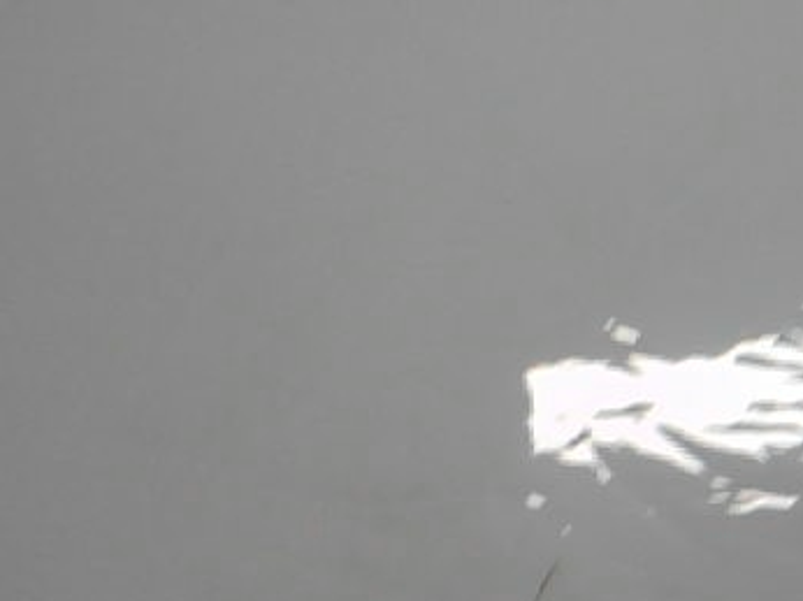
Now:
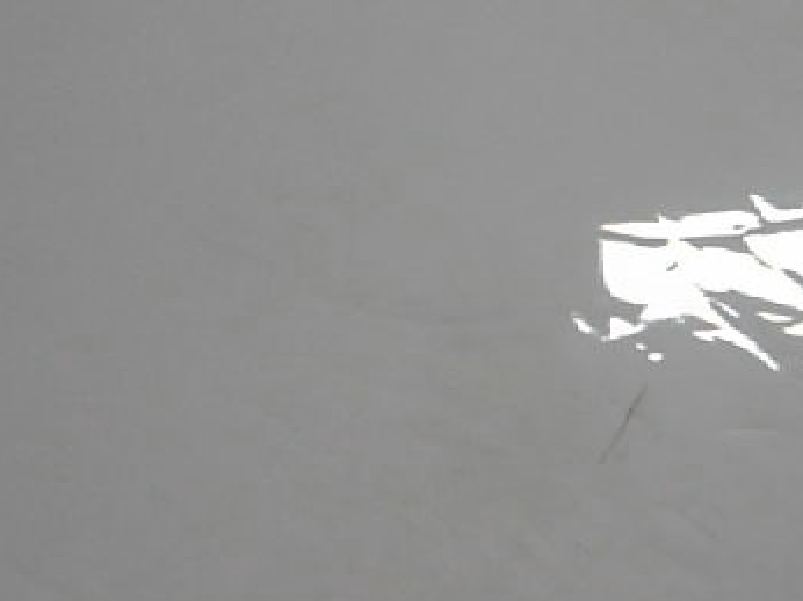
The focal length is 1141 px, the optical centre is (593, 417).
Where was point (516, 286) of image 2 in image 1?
[440, 450]
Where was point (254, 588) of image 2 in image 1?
out of view
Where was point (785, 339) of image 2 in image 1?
[694, 507]
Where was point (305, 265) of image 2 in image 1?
[235, 431]
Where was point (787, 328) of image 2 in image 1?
[695, 497]
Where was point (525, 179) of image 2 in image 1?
[450, 347]
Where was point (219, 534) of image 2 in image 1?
out of view
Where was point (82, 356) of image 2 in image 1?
[9, 523]
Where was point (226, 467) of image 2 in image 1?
out of view
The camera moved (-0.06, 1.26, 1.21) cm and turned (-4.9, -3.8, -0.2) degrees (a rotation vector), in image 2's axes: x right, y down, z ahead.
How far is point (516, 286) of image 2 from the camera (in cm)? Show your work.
In image 1: (440, 450)
Lens distortion: small
Corrected for the turn = (440, 450) rotated by (4.9, 3.8, 0.2) degrees = (516, 352)
Disparity in y = 352 − 286 = 66 px
Pixels from centre = 352 − 417 = -65 px
Depth = (focal length × move down − pixels from centre × move ahead) / disparity = (1141 × 1.26 − (-65) × 1.21) / 66 = (1437.66 − (-78.65)) / 66 = 1516.31 / 66 = 23.0 cm
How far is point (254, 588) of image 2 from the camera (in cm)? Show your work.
In image 1: out of view, so can't triangulate
Depth ≈ 20.9 cm
